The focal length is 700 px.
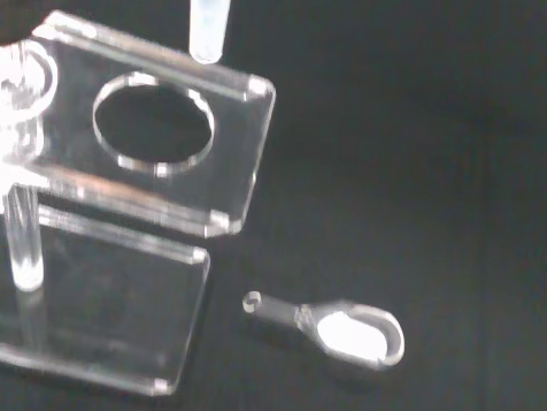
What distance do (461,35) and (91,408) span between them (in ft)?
1.344

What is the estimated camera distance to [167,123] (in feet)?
1.656

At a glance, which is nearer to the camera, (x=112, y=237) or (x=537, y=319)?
(x=112, y=237)

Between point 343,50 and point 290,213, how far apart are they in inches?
6.74

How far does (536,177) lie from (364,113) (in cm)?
15.1

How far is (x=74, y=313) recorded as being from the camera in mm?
418

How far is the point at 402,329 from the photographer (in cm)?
46.7

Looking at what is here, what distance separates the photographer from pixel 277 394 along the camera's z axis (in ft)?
1.388

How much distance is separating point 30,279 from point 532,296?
1.128ft

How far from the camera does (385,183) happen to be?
0.527 metres

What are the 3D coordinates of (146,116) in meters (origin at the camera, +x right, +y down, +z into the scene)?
(-0.089, -0.062, 0.503)

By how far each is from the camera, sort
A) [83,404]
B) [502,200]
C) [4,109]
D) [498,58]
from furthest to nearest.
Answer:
[498,58] > [502,200] > [83,404] > [4,109]

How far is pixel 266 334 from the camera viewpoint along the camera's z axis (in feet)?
1.448

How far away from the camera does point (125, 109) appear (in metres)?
0.502

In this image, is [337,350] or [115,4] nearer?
[337,350]

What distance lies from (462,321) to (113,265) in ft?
0.783

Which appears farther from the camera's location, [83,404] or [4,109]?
[83,404]

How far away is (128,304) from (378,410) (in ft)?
0.552

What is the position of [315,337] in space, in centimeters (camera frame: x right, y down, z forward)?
(2.7, 8.5, 44.7)

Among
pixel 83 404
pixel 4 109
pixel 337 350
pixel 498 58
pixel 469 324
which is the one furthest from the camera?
pixel 498 58

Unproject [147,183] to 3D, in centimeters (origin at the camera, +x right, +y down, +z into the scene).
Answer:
(-4.5, -0.8, 25.5)

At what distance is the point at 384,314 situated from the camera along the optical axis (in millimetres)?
465

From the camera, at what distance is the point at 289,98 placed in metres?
0.546
